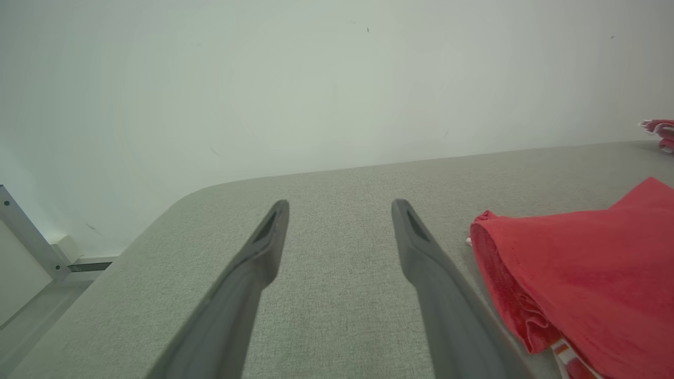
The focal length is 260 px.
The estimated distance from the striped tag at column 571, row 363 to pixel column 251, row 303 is 225 mm.
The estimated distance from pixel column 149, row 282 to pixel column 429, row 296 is 333 mm.
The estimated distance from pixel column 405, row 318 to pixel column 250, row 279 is 181 mm.
